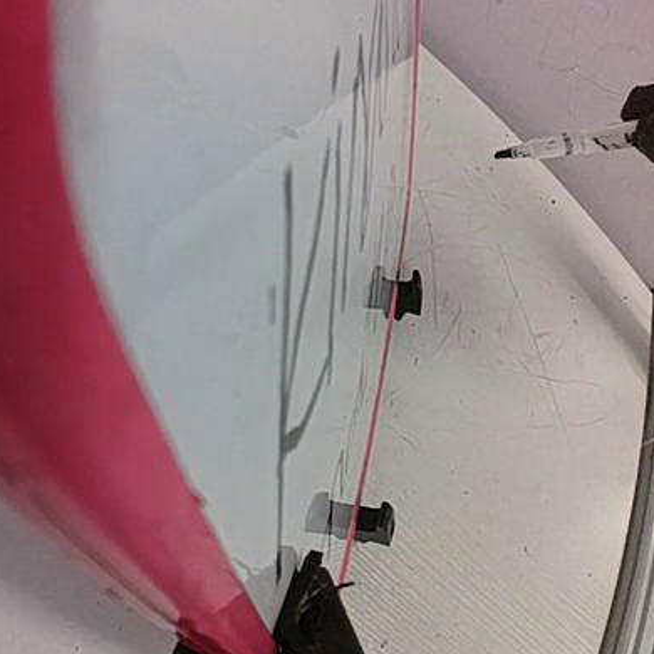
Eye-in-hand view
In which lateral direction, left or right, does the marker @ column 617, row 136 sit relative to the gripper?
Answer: right
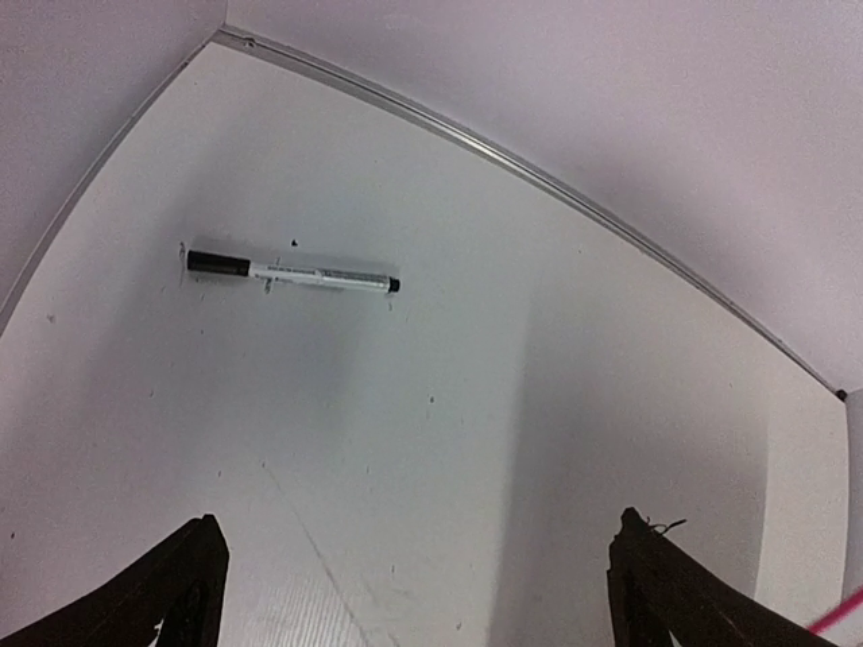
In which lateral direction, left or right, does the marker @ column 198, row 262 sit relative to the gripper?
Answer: left
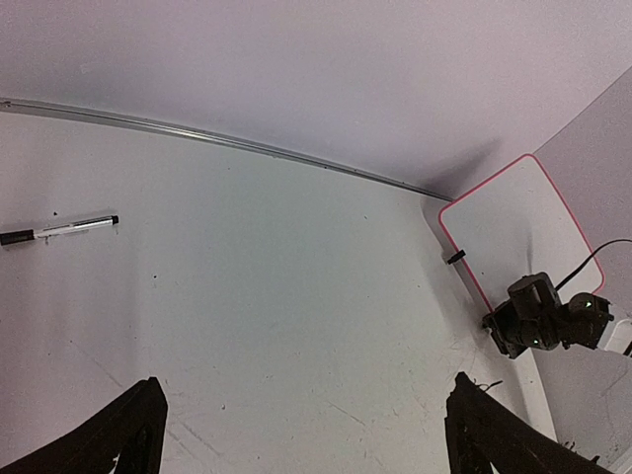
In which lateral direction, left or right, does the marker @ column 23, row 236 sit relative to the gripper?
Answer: left
